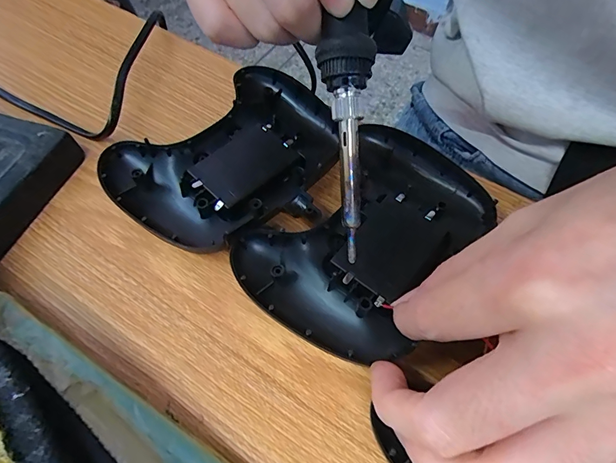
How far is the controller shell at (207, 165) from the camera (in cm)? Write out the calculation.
Edges: (138, 223), (330, 110)
Real span ≈ 12.5 cm
Span in pixels = sqrt((330 - 138)^2 + (223 - 110)^2) = 223 px
Focal length ≈ 390 px
Distance = focal length * real span / span in pixels = 390 * 12.5 / 223 = 21.9 cm
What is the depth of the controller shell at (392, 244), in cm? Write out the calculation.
Edges: (426, 144), (298, 335)
Real span ≈ 11.5 cm
Span in pixels = sqrt((426 - 298)^2 + (335 - 144)^2) = 230 px
Distance = focal length * real span / span in pixels = 390 * 11.5 / 230 = 19.5 cm
